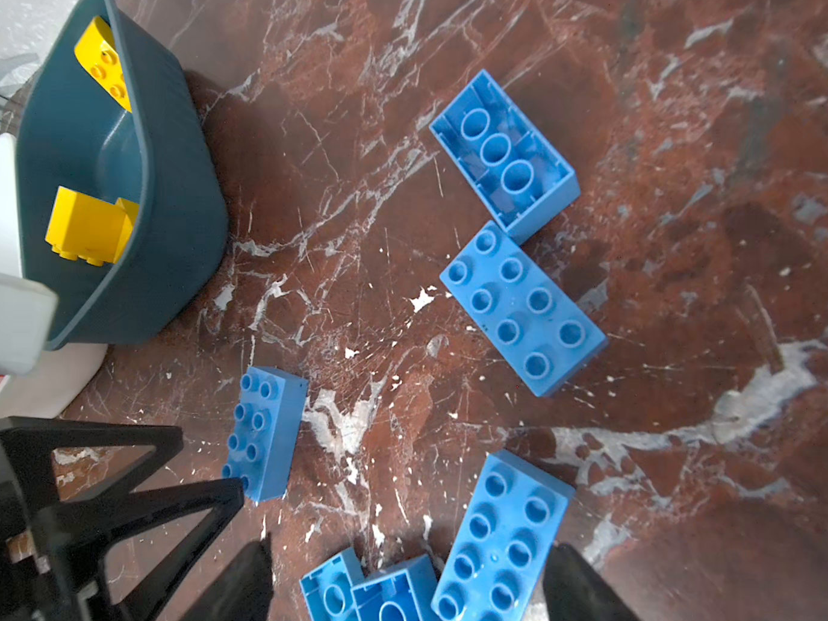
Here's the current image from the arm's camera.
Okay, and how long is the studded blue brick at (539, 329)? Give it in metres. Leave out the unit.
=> 0.064
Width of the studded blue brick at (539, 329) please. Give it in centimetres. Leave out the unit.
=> 3.1
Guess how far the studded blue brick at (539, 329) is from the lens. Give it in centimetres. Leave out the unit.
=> 15.4
